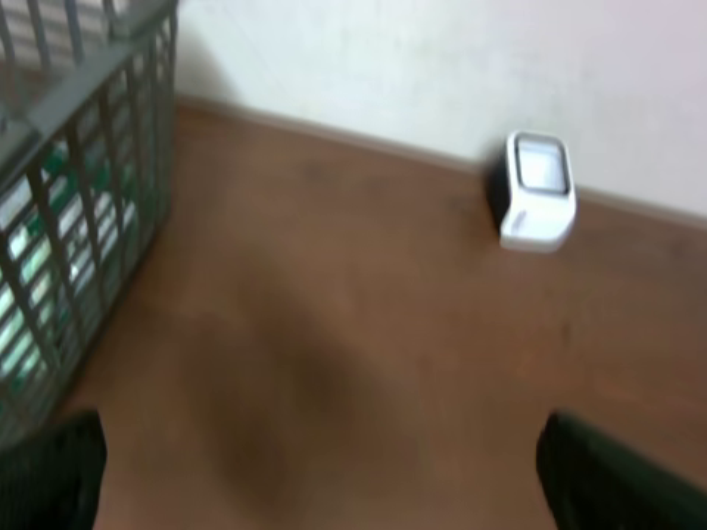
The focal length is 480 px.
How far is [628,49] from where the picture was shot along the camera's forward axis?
58.6 cm

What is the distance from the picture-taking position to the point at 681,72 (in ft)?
1.964

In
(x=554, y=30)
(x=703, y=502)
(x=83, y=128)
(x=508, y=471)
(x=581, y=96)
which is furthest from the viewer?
(x=581, y=96)

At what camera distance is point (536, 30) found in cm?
58.1

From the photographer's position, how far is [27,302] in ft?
0.836

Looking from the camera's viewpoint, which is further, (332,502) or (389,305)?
(389,305)

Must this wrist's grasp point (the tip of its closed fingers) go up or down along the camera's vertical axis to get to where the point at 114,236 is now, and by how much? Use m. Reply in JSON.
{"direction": "up", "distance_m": 0.057}

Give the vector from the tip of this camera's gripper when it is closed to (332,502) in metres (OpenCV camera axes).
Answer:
(-0.012, 0.166, 0.305)

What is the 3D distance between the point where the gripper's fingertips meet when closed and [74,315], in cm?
31.6

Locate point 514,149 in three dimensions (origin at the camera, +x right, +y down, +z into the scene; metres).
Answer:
(0.207, -0.149, 0.630)

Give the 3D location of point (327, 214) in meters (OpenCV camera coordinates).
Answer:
(-0.034, -0.064, 0.604)

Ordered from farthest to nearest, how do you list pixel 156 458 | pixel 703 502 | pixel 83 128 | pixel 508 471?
1. pixel 508 471
2. pixel 156 458
3. pixel 83 128
4. pixel 703 502

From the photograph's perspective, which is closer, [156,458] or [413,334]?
[156,458]

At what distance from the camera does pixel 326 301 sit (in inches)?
20.59

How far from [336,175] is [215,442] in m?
0.379

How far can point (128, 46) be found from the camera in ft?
0.847

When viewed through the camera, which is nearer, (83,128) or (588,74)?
(83,128)

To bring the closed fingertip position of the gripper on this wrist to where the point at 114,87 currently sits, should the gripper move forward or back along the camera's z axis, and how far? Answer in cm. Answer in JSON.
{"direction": "forward", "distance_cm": 17.6}

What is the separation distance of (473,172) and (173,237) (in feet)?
1.436

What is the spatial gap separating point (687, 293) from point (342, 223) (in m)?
0.469

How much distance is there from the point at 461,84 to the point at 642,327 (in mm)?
381

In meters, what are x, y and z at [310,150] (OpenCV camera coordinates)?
(-0.062, -0.160, 0.671)

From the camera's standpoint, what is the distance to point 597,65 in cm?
60.3

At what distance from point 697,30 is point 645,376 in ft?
1.307

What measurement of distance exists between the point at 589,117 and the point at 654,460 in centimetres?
42.3

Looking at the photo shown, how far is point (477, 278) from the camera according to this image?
592mm

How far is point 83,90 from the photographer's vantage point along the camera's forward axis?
22.4cm
